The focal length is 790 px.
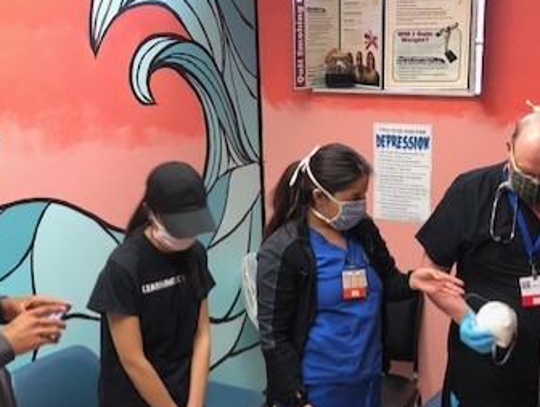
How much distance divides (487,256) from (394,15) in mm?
1444

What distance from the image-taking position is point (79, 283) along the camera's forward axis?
305 centimetres

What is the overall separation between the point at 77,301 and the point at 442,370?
165cm

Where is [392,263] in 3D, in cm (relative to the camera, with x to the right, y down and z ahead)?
(39, 19, 251)

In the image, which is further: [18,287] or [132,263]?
[18,287]

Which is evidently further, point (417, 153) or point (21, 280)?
point (417, 153)

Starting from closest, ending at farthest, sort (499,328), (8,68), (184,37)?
(499,328), (8,68), (184,37)

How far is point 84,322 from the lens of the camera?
122 inches

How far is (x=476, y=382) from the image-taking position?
236 cm

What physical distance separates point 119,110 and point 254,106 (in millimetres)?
885

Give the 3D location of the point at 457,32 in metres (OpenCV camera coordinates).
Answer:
(0.76, -0.69, 3.24)

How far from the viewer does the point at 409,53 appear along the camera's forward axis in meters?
3.39

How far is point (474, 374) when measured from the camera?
7.74ft

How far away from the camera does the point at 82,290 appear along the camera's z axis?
3.07m

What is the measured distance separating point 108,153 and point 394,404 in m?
1.50

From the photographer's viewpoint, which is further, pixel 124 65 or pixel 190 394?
pixel 124 65

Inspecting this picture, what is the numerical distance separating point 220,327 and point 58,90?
1429 millimetres

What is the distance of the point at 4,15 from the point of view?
2691mm

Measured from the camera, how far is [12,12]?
2.72 m

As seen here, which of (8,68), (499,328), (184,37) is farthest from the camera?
(184,37)

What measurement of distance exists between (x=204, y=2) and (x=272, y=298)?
5.62 ft

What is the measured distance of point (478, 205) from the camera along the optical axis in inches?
90.7

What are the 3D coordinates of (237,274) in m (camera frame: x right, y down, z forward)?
(-0.16, 0.35, 3.88)
